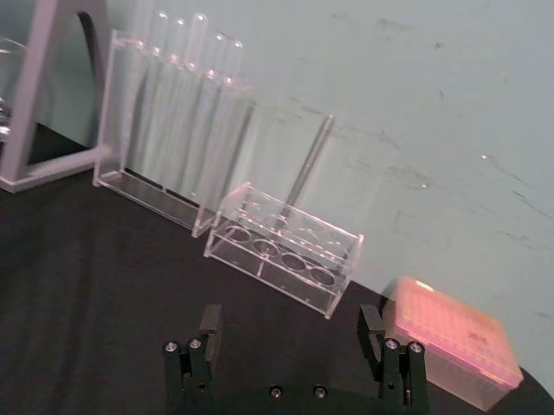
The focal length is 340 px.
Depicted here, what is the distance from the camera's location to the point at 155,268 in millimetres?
344

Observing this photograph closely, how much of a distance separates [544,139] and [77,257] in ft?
1.522

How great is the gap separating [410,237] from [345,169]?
0.368 feet

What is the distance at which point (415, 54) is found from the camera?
0.338 metres

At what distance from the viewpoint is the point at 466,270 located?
1.298ft

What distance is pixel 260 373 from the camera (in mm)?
286

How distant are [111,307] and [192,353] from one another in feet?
0.614

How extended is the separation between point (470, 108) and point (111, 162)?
1.383 feet

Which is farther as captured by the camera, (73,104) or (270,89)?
(73,104)

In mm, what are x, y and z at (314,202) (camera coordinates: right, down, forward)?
(50, -6, 428)

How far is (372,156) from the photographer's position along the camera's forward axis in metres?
0.386

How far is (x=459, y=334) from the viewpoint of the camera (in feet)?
1.093

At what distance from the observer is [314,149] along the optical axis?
1.328ft

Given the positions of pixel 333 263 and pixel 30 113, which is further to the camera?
pixel 333 263

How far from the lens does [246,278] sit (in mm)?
379

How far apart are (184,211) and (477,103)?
355mm

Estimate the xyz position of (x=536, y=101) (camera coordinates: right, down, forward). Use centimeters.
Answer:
(24.8, -10.1, 32.0)

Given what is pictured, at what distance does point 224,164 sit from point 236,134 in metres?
0.046

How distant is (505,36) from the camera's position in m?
0.310

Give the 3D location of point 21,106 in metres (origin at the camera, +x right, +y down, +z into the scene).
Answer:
(-0.261, -0.104, 0.347)

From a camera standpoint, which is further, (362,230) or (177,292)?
(362,230)
